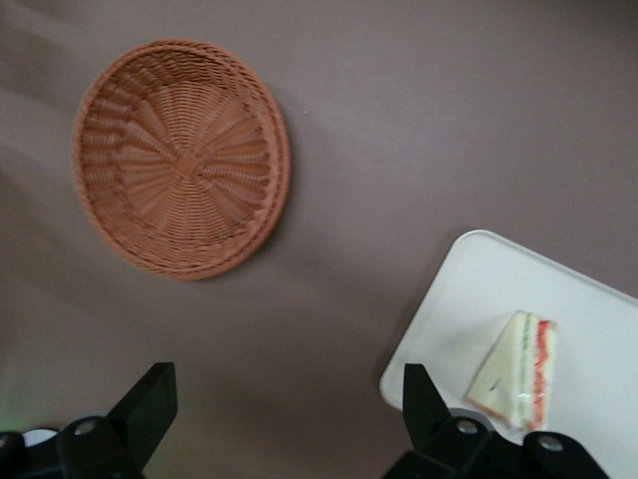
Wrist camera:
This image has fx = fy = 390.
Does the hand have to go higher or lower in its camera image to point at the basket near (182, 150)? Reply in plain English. For the fingers to point right at the basket, the wrist-cam view says move up.
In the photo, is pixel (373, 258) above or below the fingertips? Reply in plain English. In the photo, pixel (373, 258) is above the fingertips.
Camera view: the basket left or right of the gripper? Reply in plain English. With respect to the fingers, the basket is located on the left.
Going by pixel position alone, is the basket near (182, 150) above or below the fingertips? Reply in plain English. In the 2D image, the basket near (182, 150) is above the fingertips.
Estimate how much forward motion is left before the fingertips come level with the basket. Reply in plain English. The approach-axis offset between the TCP and the basket is 0.378 m.
